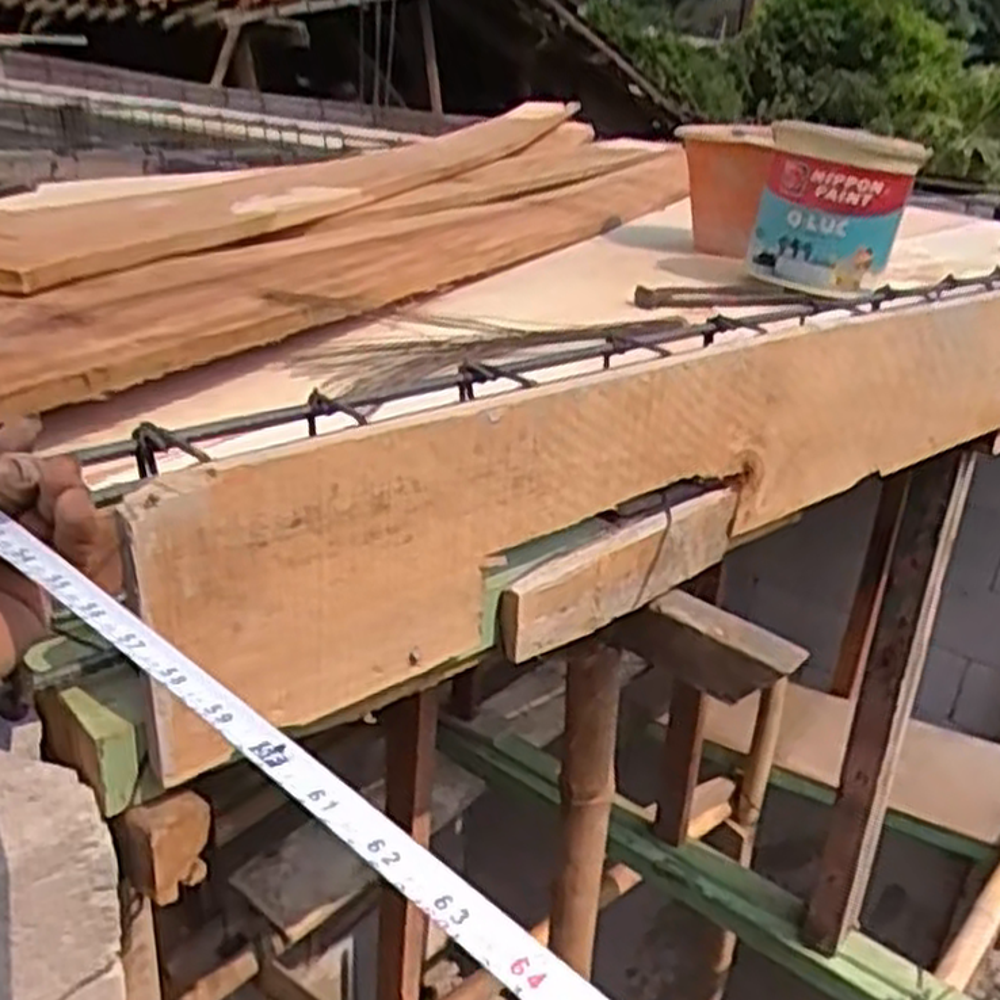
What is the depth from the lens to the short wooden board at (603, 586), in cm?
75.5
